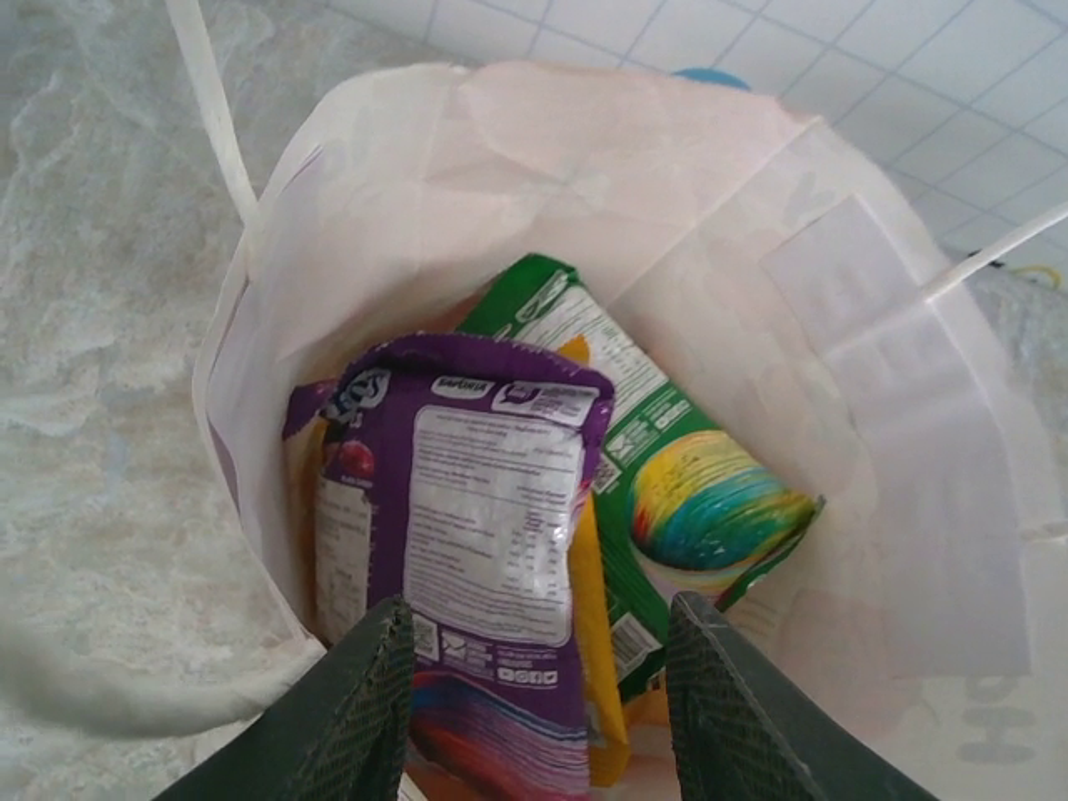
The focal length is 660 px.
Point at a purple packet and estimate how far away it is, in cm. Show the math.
Pixel: (461, 441)
Opposite edges: (444, 767), (471, 335)
Apparent span = √((471 - 444)² + (767 - 335)²) = 433 px
Physical span ≈ 13.3 cm
Distance from the camera = focal length · physical span / apparent span = 660 · 13.3 / 433 = 20.3 cm
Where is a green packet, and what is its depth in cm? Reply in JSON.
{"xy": [691, 516], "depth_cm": 23.2}
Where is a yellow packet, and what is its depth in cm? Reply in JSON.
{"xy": [609, 750], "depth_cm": 21.5}
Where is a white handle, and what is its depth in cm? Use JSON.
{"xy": [217, 112], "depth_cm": 40.8}
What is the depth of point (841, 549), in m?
0.225
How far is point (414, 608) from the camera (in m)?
0.199
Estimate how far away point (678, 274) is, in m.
0.259
